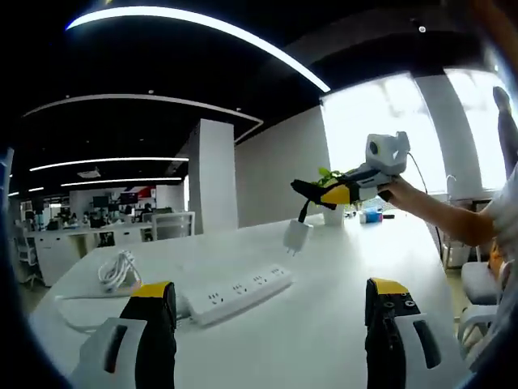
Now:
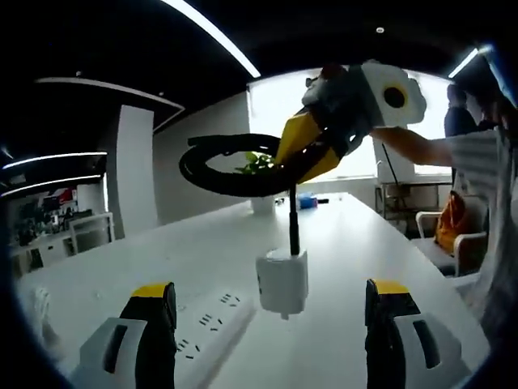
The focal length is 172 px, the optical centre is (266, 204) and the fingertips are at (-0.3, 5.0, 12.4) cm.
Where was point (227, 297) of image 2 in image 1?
[276, 270]
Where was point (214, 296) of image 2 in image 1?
[267, 268]
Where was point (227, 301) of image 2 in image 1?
[275, 272]
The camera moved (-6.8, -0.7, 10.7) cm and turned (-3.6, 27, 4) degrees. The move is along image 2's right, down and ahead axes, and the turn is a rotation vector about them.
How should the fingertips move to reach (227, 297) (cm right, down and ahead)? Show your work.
Match in image 1: (276, 270)
Lens distortion: too large to triangulate
Estimated depth: about 18.8 cm
Right of the camera: about -4.9 cm
Down from the camera: about 11.5 cm
Offset = (right, down, depth) - fingertips = (-4.9, 11.5, 18.8) - (-0.3, 5.0, 12.4) = (-4.6, 6.5, 6.4) cm
Would the fingertips close on that exact spot? no
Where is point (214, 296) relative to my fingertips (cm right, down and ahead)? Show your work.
Match in image 1: (267, 268)
Lens distortion: too large to triangulate
Estimated depth: about 18.7 cm
Right of the camera: about -6.6 cm
Down from the camera: about 11.5 cm
Offset = (right, down, depth) - fingertips = (-6.6, 11.5, 18.7) - (-0.3, 5.0, 12.4) = (-6.3, 6.5, 6.3) cm
Would the fingertips close on that exact spot? no
